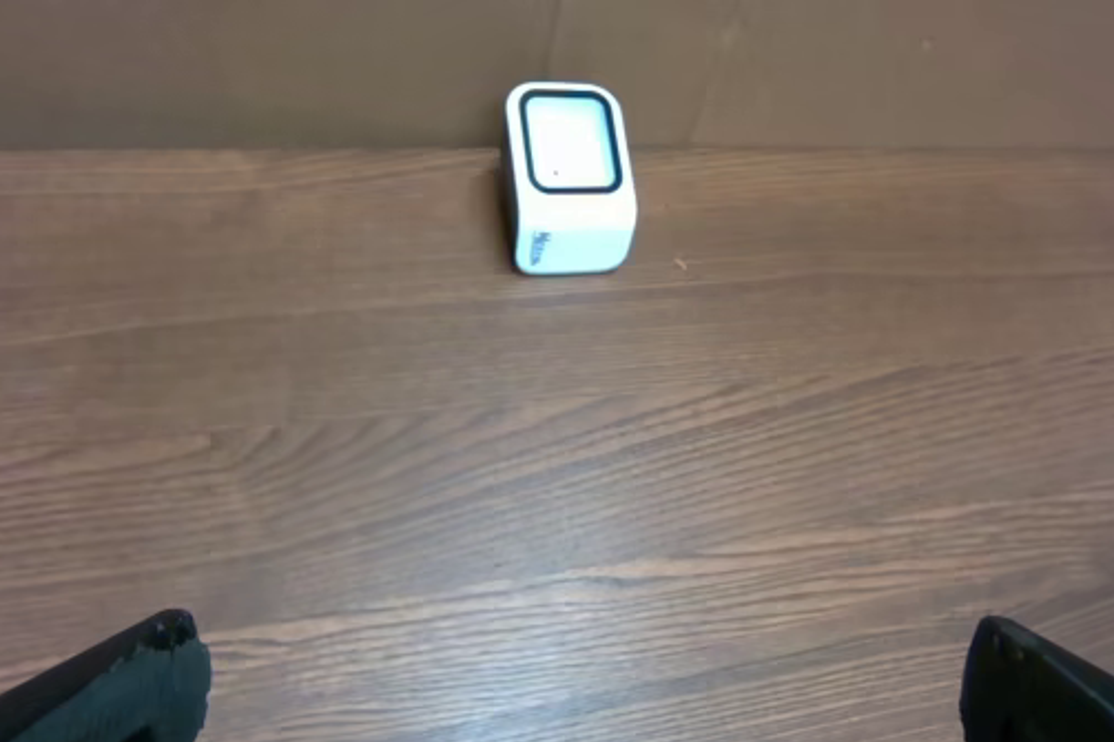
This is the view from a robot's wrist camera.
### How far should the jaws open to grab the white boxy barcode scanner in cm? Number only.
9.4

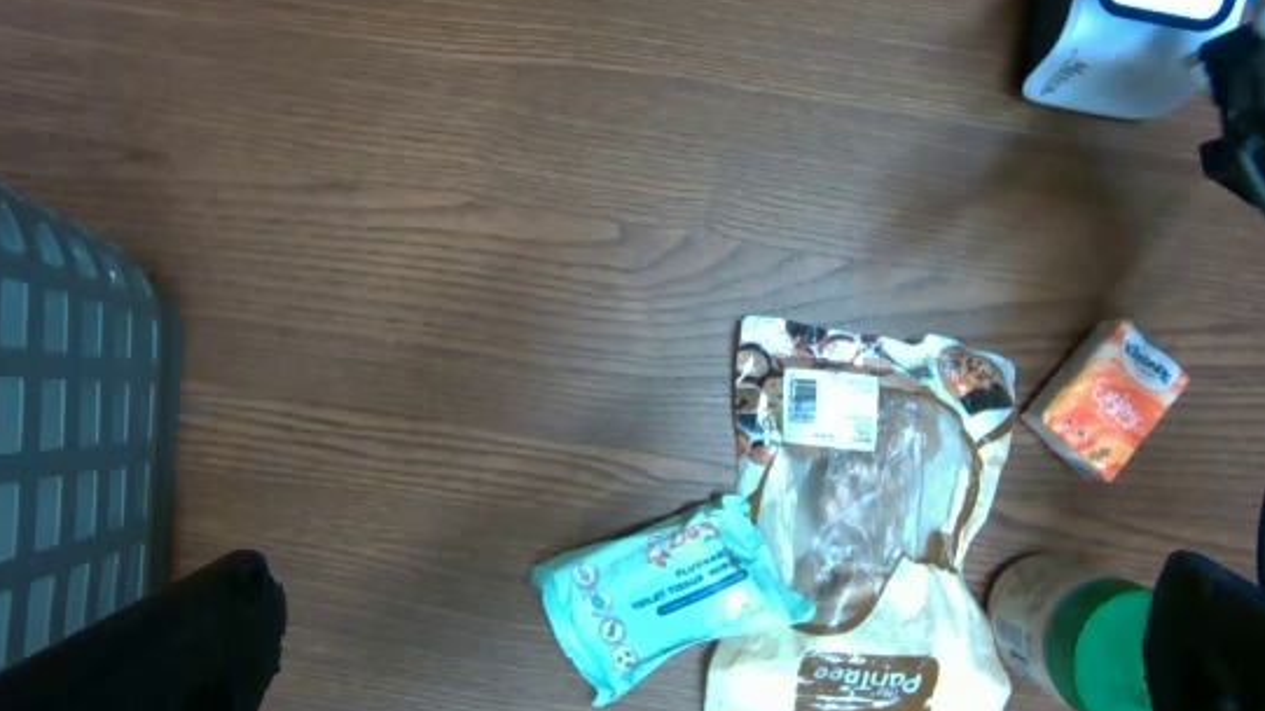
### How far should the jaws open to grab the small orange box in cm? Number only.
5.5

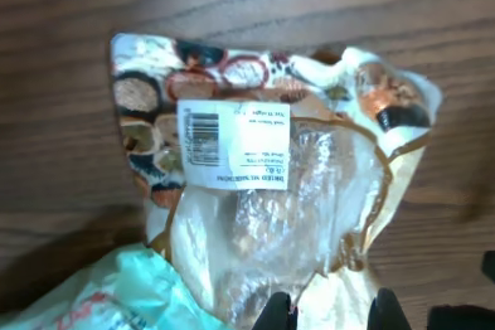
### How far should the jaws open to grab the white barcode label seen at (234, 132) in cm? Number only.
4.8

